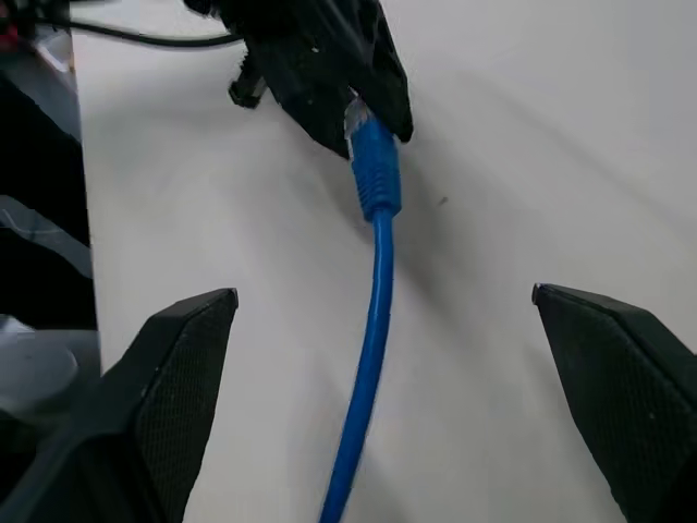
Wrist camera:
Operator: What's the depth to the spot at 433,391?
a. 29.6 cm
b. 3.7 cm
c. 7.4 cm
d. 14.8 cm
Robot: d
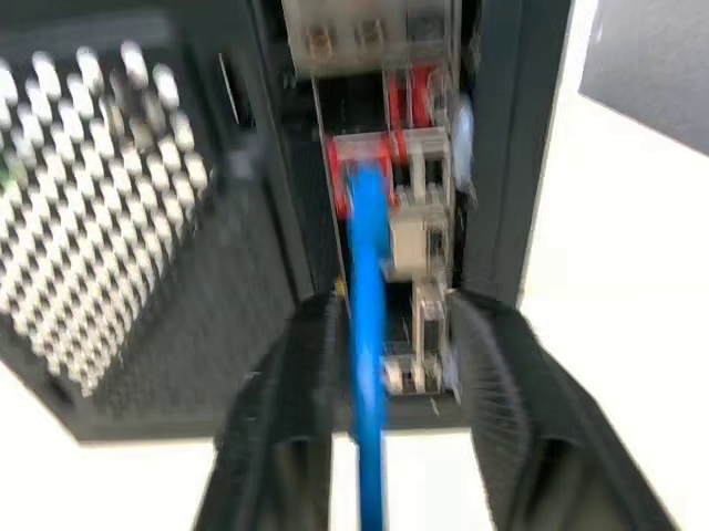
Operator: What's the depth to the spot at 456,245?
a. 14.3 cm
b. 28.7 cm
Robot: a
